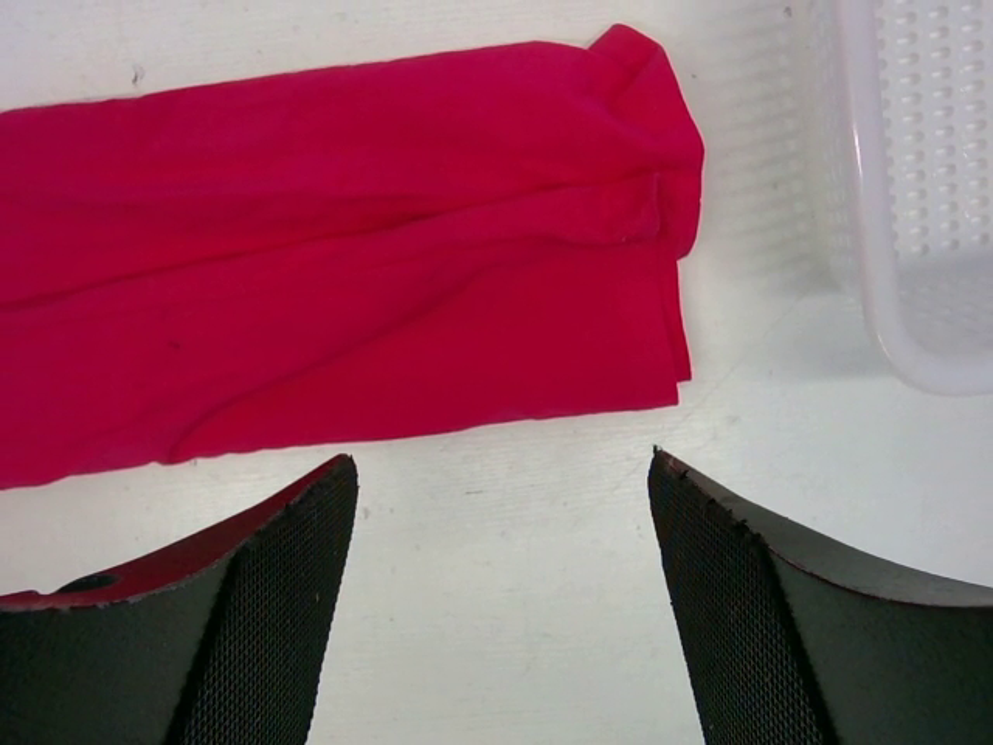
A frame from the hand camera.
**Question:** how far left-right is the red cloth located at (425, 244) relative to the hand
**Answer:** 40mm to the left, approximately.

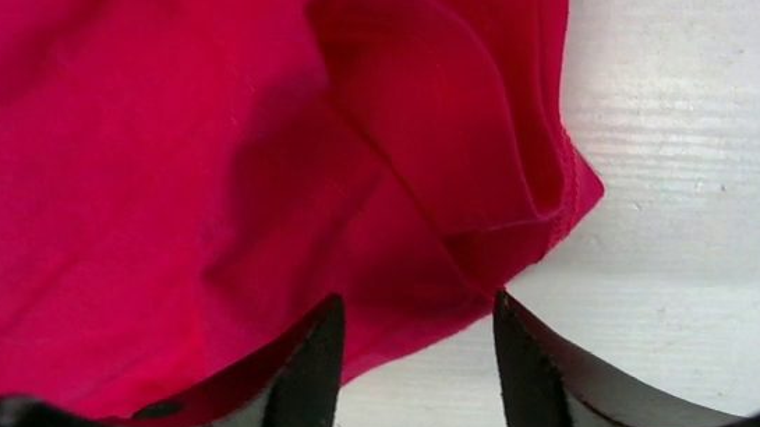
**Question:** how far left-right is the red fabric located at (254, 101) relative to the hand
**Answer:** 44mm to the left, approximately.

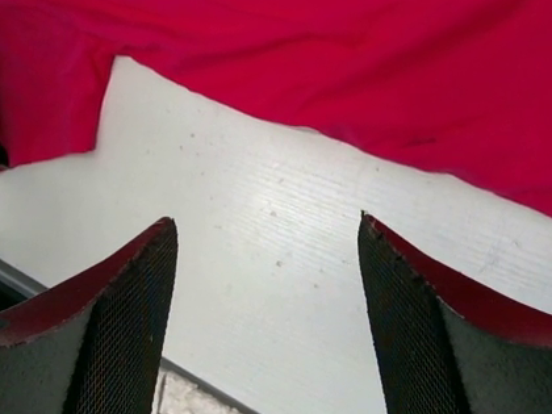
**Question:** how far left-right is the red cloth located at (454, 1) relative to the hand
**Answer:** 107mm to the right, approximately.

